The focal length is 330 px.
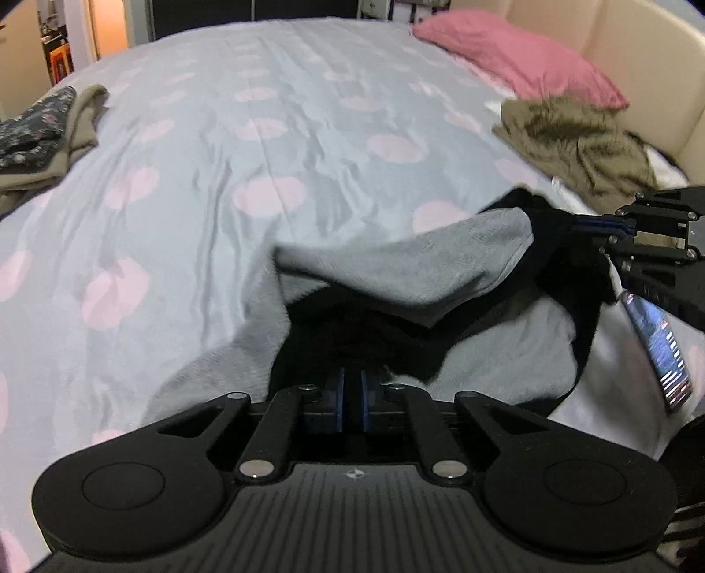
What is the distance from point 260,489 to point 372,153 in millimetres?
389

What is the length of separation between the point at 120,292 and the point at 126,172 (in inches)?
7.71

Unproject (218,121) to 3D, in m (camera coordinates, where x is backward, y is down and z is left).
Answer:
(-0.399, -0.248, 0.196)

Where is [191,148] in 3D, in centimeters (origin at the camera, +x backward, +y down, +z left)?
(-35.3, -18.5, 20.9)

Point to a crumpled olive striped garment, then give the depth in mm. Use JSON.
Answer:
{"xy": [573, 141], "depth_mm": 390}

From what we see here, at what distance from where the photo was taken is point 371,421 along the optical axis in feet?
0.30

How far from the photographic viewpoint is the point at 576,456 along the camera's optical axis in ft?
0.17

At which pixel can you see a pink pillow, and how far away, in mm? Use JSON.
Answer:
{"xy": [520, 57], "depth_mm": 638}

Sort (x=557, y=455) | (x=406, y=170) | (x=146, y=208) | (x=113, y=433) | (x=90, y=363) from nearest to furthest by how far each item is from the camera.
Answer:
(x=557, y=455) → (x=113, y=433) → (x=90, y=363) → (x=146, y=208) → (x=406, y=170)

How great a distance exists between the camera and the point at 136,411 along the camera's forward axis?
17.7 cm

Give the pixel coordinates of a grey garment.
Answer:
[419,264]

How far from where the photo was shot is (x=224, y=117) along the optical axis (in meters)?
0.41

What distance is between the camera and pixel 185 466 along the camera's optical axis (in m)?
0.06

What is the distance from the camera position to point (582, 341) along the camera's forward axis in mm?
243

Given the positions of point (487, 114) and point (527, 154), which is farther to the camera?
point (487, 114)

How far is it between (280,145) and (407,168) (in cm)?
15.7

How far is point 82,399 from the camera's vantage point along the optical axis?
0.17m

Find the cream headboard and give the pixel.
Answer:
[638,74]

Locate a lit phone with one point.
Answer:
(658,352)

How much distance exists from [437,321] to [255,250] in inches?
6.16

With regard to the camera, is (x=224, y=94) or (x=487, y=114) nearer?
(x=224, y=94)

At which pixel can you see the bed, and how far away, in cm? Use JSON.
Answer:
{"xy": [264, 154], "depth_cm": 35.3}

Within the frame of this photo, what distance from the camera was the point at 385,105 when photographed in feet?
1.57
